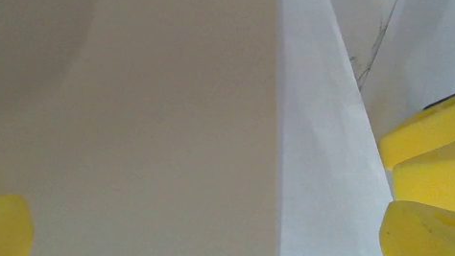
Question: What distance is the thin white rectangular paper sheets seen at [320, 189] from the camera at (inches)? A rough figure will do.
Answer: 7

Question: Is the thin white rectangular paper sheets seen at [320, 189] left or right of the robot hand?
Answer: right

Question: Which direction, left or right, aligns the end effector with the folder seen at [137, 113]?
Answer: left

Question: Tool tip moves 2 inches along its heading. Still short of the folder seen at [137, 113] afterwards? True or false?
Answer: false

